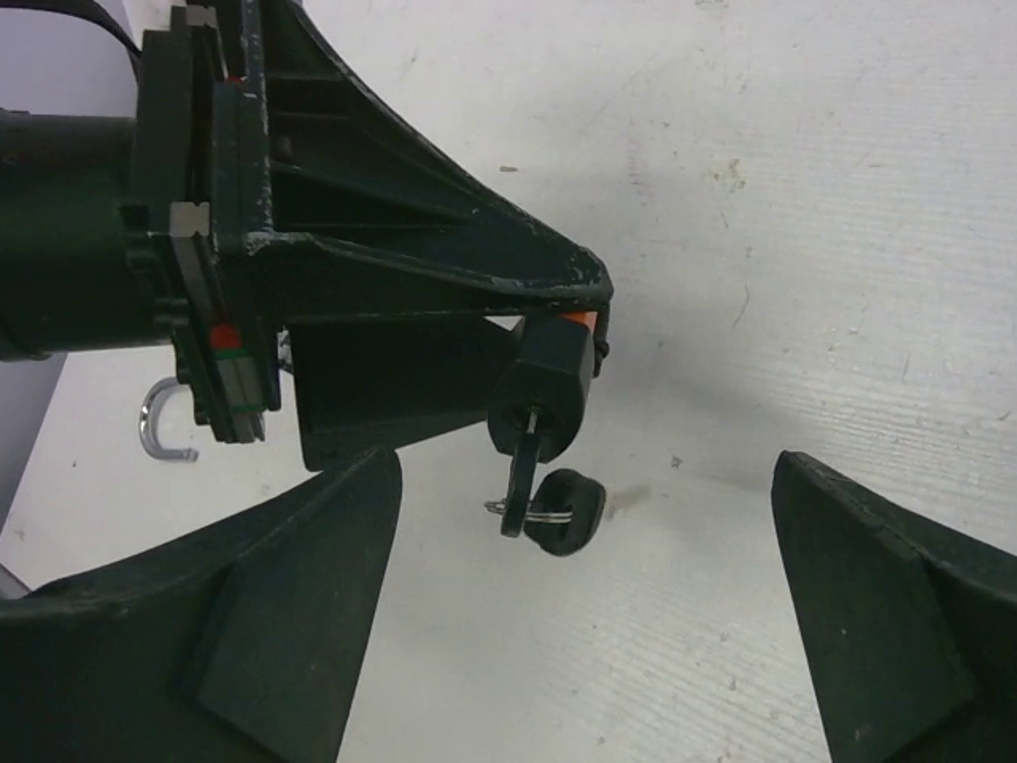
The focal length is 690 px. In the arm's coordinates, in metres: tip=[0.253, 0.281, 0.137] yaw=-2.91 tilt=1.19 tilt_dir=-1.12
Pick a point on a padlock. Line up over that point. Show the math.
Padlock: pixel (553, 375)
Where the gripper would land: (758, 509)
Error right in the picture ≈ -0.008 m
Error up in the picture ≈ 0.020 m
Picture right, in the arm's axes = (cos(yaw), sin(yaw)) = (cos(-2.91), sin(-2.91)) = (-0.973, -0.230)
Picture up, in the arm's axes = (-sin(yaw), cos(yaw)) = (0.230, -0.973)
Move = error right × picture right + error up × picture up = -0.008 × (-0.973, -0.230) + 0.020 × (0.230, -0.973) = (0.012, -0.018) m
Target = tip + move = (0.253, 0.281) + (0.012, -0.018) = (0.265, 0.263) m
Distance to move = √(0.012² + (-0.018)²) = 0.022 m
Lined up before the move (within 0.02 m)? 0.022 ≥ 0.02, so no
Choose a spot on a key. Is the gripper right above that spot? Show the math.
Key: pixel (526, 464)
Where the gripper would land: (758, 509)
Error right in the picture ≈ -0.018 m
Error up in the picture ≈ 0.002 m
Picture right, in the arm's axes = (cos(yaw), sin(yaw)) = (cos(-2.91), sin(-2.91)) = (-0.973, -0.230)
Picture up, in the arm's axes = (-sin(yaw), cos(yaw)) = (0.230, -0.973)
Move = error right × picture right + error up × picture up = -0.018 × (-0.973, -0.230) + 0.002 × (0.230, -0.973) = (0.018, 0.002) m
Target = tip + move = (0.253, 0.281) + (0.018, 0.002) = (0.271, 0.283) m
Distance to move = √(0.018² + 0.002²) = 0.018 m
Lined up (within 0.02 m)? 0.018 < 0.02, so yes
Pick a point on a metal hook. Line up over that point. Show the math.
Metal hook: pixel (148, 426)
Where the gripper would land: (758, 509)
Error right in the picture ≈ -0.414 m
Error up in the picture ≈ 0.070 m
Picture right, in the arm's axes = (cos(yaw), sin(yaw)) = (cos(-2.91), sin(-2.91)) = (-0.973, -0.230)
Picture up, in the arm's axes = (-sin(yaw), cos(yaw)) = (0.230, -0.973)
Move = error right × picture right + error up × picture up = -0.414 × (-0.973, -0.230) + 0.070 × (0.230, -0.973) = (0.419, 0.027) m
Target = tip + move = (0.253, 0.281) + (0.419, 0.027) = (0.672, 0.308) m
Distance to move = √(0.419² + 0.027²) = 0.420 m
Lined up before the move (within 0.02 m)? 0.420 ≥ 0.02, so no
